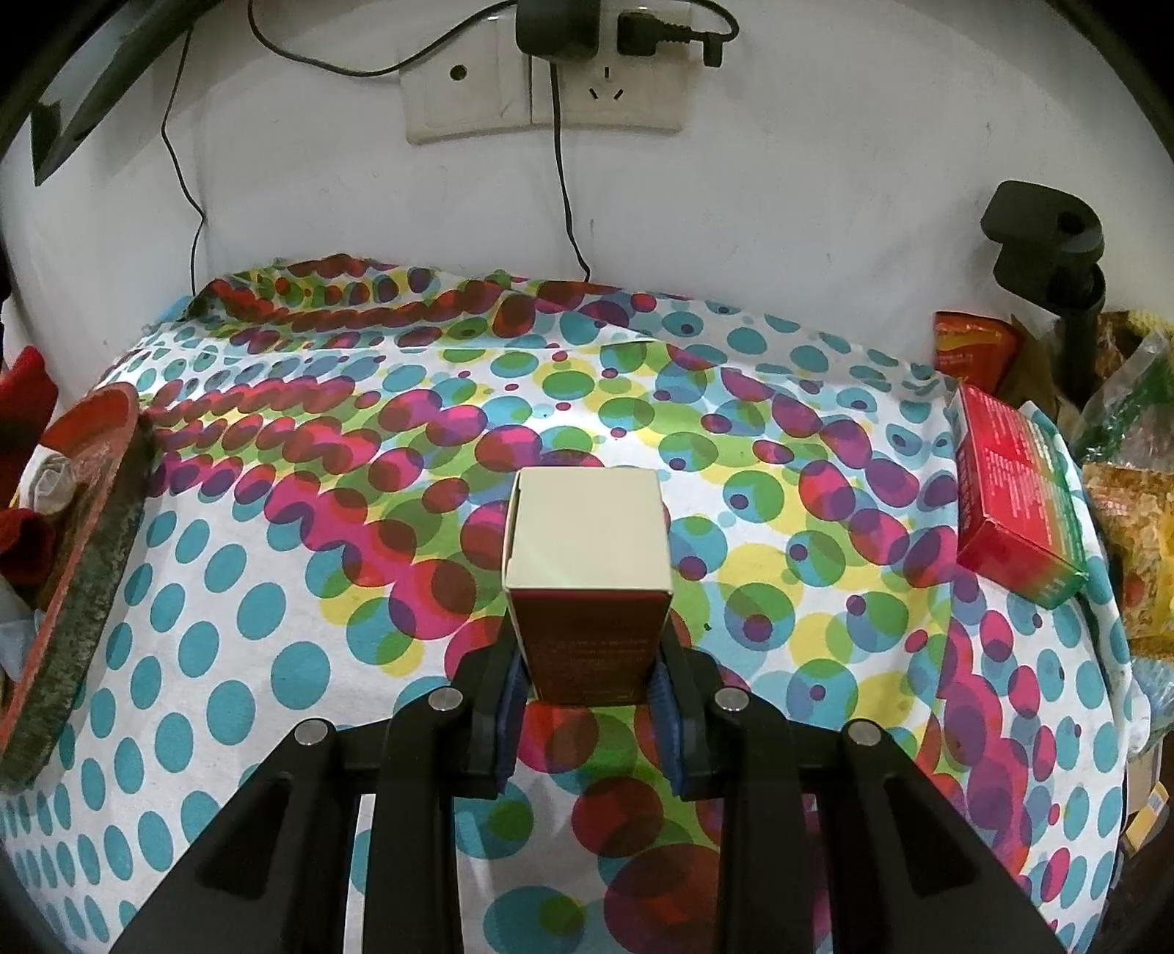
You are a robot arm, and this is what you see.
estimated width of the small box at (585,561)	2.7 cm
